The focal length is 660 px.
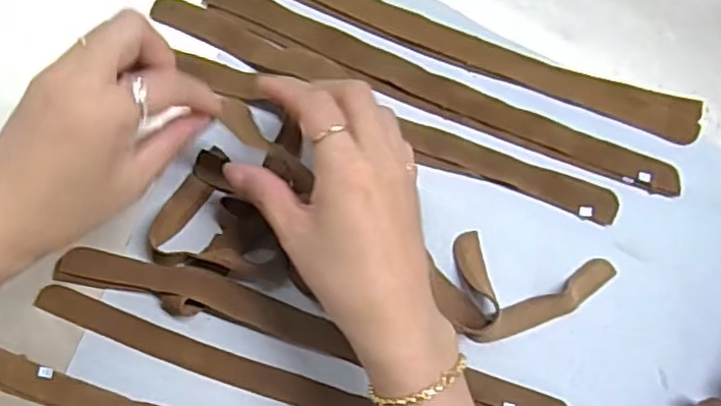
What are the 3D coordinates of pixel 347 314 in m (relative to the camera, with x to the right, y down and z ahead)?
(-0.007, 0.054, 0.311)

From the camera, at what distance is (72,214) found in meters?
0.29

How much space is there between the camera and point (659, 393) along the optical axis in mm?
446

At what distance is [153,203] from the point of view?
0.38 metres

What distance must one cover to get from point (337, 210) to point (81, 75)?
0.422 feet

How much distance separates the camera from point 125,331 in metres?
0.37

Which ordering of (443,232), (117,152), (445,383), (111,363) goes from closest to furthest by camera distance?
(117,152) < (445,383) < (111,363) < (443,232)

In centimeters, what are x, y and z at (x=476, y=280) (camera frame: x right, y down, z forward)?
(7.0, 4.9, 41.8)

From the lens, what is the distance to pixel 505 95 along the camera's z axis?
0.44m

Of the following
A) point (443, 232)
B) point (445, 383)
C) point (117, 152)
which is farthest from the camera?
point (443, 232)

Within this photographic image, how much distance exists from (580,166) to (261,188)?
0.22 meters

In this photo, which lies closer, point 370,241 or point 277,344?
point 370,241

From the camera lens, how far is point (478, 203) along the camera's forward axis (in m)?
0.43

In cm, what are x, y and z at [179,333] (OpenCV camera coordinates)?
(-10.7, 7.7, 37.4)

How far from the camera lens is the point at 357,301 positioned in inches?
12.17

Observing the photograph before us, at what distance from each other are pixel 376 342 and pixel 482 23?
0.767 feet

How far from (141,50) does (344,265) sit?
13.5cm

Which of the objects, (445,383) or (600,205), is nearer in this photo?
(445,383)

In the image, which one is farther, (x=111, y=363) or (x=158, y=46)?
(x=111, y=363)

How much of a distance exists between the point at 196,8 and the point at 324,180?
15.9 centimetres

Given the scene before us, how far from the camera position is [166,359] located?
1.211 ft

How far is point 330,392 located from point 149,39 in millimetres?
226

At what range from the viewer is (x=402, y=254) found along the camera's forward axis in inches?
12.53
